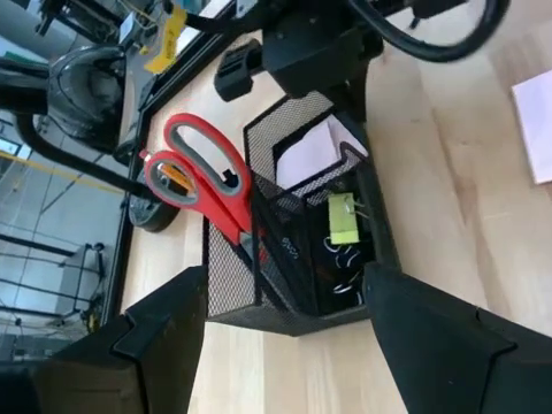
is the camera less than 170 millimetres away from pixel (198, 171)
no

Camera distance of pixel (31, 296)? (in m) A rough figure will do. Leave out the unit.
2.62

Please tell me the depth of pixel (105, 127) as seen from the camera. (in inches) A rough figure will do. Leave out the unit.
15

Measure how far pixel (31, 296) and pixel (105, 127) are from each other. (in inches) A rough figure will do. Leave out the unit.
113

